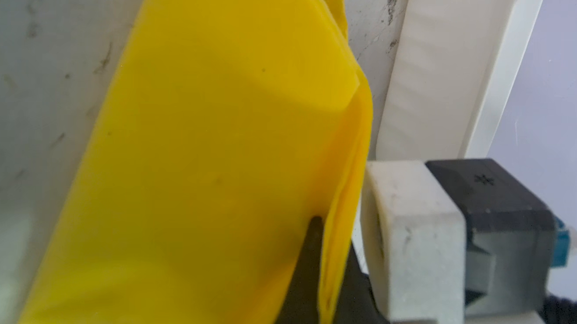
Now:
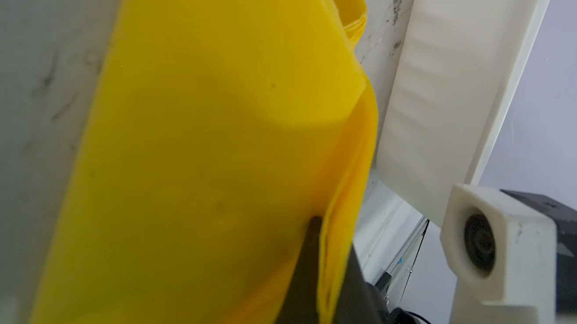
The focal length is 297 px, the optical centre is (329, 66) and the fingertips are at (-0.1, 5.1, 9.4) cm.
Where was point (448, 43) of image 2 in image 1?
[438, 41]
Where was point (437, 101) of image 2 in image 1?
[429, 95]
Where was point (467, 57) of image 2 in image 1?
[454, 54]
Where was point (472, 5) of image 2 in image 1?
[458, 7]
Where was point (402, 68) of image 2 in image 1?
[398, 65]
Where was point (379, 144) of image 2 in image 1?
[378, 137]
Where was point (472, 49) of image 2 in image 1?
[458, 47]
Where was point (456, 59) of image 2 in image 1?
[444, 56]
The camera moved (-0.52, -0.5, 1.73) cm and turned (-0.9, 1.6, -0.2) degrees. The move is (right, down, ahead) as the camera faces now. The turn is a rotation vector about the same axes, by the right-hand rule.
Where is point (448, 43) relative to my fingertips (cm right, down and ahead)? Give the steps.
Same point in image 1: (438, 41)
Lens distortion: small
With the camera's turn undone = (438, 41) rotated by (0.9, -1.6, 0.2) degrees = (429, 37)
Parallax in x = 429 - 448 = -19 px
Pixels from centre = 429 - 329 = 100 px
Depth = (focal length × move right - pixels from centre × move ahead) / parallax = (297 × (-0.52) - 100 × 1.73) / (-19) = (-154.44 - 173) / (-19) = -327.44 / (-19) = 17.2 cm
Right of the camera = (x - centre x) × depth / focal length = (448 - 329) × 17.2 / 297 = 6.9 cm
Down from the camera = (y - centre y) × depth / focal length = (43 - 66) × 17.2 / 297 = -1.3 cm
Offset = (right, down, depth) - fingertips = (6.9, -1.3, 17.2) - (-0.1, 5.1, 9.4) = (7.0, -6.4, 7.8) cm
Between the fingers? no
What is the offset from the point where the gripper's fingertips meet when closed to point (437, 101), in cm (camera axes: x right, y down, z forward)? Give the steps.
Same point in image 1: (429, 95)
Lens distortion: small
With the camera's turn undone = (429, 95) rotated by (0.9, -1.6, 0.2) degrees = (420, 90)
Parallax in x = 420 - 437 = -17 px
Pixels from centre = 420 - 329 = 91 px
Depth = (focal length × move right - pixels from centre × move ahead) / parallax = (297 × (-0.52) - 91 × 1.73) / (-17) = (-154.44 - 157.43) / (-17) = -311.87 / (-17) = 18.3 cm
Right of the camera ≈ 6.7 cm
Down from the camera ≈ 2.0 cm
Offset = (right, down, depth) - fingertips = (6.7, 2.0, 18.3) - (-0.1, 5.1, 9.4) = (6.8, -3.1, 8.9) cm
Between the fingers? no
